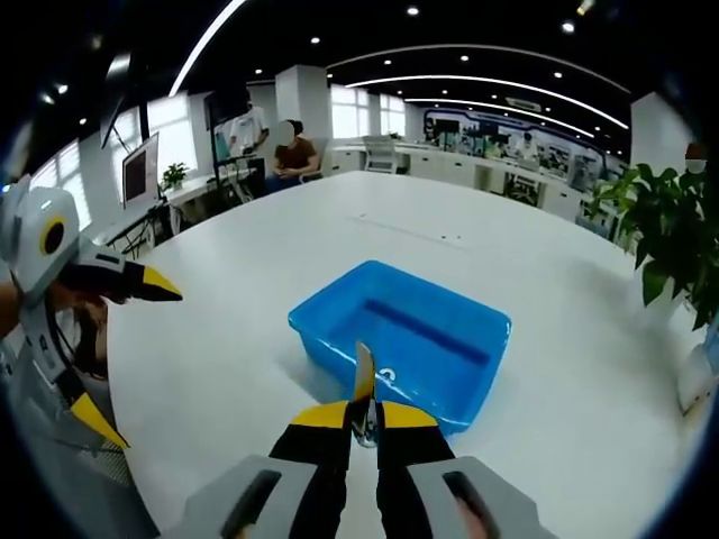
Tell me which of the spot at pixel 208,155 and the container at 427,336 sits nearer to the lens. container at 427,336
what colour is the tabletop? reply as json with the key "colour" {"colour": "white"}
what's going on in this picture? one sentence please a gripper with yellow-tipped jaws is holding a small object over a white table with an open blue plastic bin on it, in an office-like room with people in the background.
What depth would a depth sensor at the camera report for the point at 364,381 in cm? 8.7
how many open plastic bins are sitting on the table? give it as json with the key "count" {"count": 1}
